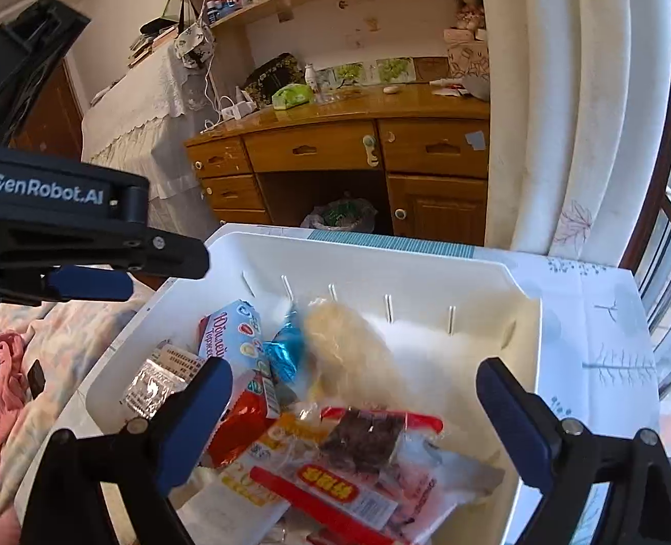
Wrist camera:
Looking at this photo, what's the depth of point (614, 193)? 210 mm
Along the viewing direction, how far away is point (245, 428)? 193 mm
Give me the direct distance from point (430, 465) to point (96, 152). 2345 mm
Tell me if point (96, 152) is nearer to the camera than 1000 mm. no
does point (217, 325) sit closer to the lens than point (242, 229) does yes
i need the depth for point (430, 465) 141 mm
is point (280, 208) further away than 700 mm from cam yes
